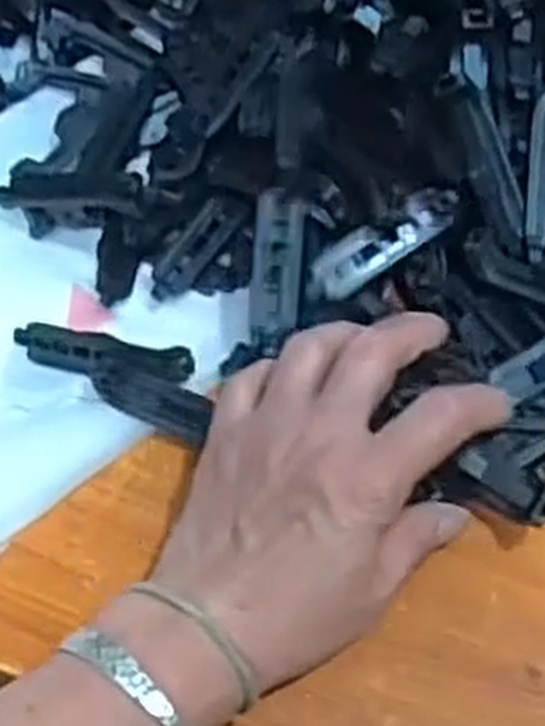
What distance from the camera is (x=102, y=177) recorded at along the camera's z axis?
52.3cm

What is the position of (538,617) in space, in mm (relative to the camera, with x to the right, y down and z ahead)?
(104, 99, 420)

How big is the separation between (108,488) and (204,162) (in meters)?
0.15

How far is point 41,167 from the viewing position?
1.725ft

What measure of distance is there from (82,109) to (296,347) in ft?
0.67

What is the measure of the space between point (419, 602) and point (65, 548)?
141 millimetres

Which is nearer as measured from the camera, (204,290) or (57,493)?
(57,493)

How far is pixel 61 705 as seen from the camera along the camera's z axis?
1.103 ft

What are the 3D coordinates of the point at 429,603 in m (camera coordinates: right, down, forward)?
(0.061, 0.094, 0.421)

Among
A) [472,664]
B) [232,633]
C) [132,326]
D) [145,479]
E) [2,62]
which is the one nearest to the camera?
[232,633]

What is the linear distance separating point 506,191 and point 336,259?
7.6cm

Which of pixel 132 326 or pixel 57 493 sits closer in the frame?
pixel 57 493

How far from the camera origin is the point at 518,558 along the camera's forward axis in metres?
0.44

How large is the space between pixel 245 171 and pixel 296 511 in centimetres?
18.3

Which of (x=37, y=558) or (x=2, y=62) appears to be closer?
(x=37, y=558)

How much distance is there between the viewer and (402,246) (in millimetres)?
461

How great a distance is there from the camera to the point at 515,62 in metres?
0.48

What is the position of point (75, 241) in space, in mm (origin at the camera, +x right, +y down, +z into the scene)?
(-89, -54, 518)

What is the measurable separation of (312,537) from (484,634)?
0.09 meters

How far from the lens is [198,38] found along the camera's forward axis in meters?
0.55

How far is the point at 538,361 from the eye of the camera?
433 millimetres

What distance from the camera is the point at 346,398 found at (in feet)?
1.31

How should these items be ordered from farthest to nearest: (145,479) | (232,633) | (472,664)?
(145,479) → (472,664) → (232,633)
